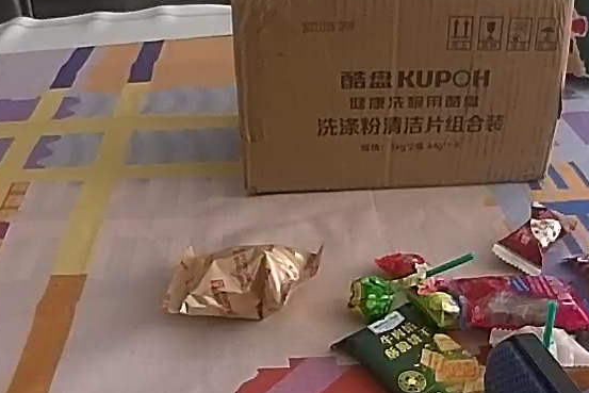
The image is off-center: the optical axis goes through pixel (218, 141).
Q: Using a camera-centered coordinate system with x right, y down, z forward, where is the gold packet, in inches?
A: (0.5, 2.6, 13.6)
